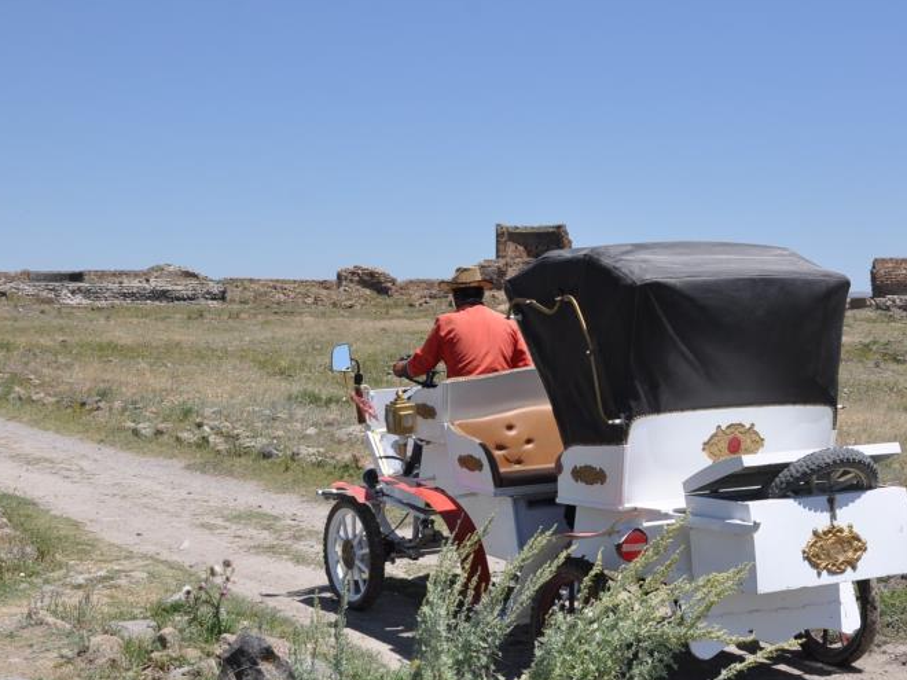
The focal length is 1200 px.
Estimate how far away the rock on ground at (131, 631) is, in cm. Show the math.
Edges: (111, 628), (158, 630)
True size ≈ 26.1 cm
Size in pixels = √((158 - 111)² + (630 - 628)²) = 47 px
Distance from the camera = focal length × true size / size in pixels = 1200 × 26.1 / 47 = 666.4 cm
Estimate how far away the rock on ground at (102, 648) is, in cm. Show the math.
Edges: (86, 648), (123, 648)
True size ≈ 19.2 cm
Size in pixels = 123 - 86 = 37 px
Distance from the camera = focal length × true size / size in pixels = 1200 × 19.2 / 37 = 622.7 cm
